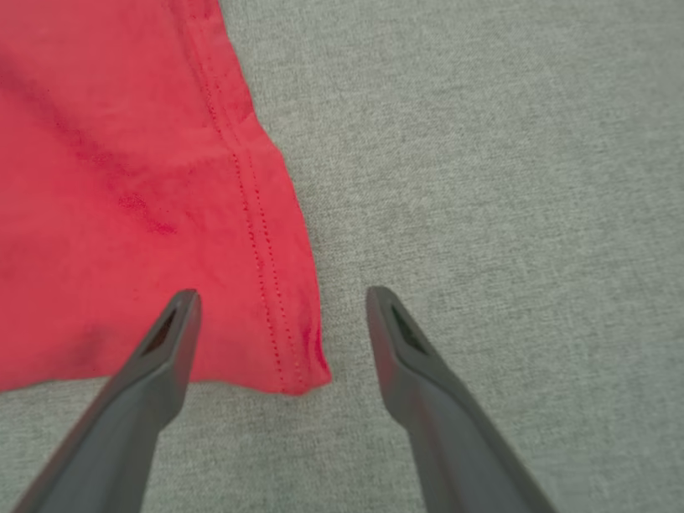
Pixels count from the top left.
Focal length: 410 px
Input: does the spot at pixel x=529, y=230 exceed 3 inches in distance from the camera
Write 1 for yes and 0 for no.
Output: 1
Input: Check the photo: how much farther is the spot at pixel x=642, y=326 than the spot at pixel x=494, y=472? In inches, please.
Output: The spot at pixel x=642, y=326 is farther by 3.2 inches.
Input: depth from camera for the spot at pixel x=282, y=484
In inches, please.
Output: Estimated at 5.0 inches.
